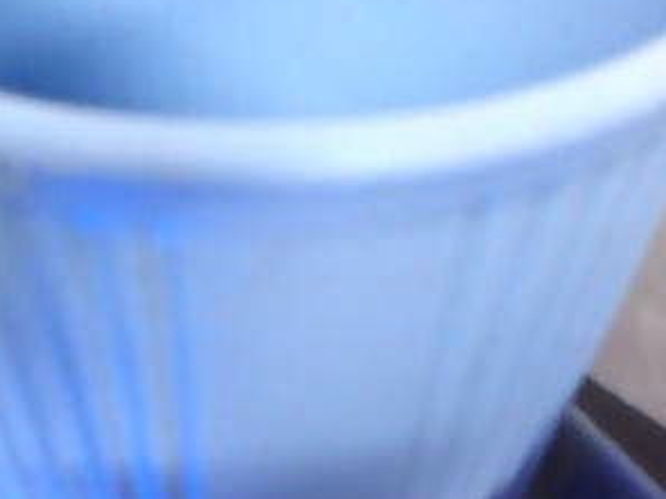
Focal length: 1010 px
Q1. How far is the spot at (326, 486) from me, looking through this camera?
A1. 0.073 m

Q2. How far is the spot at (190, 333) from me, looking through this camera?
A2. 0.059 m

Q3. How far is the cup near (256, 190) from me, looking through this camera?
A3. 0.051 m

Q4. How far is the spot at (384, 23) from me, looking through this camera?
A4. 0.116 m

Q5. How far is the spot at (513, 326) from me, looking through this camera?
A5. 0.067 m

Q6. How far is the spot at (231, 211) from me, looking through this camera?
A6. 0.052 m

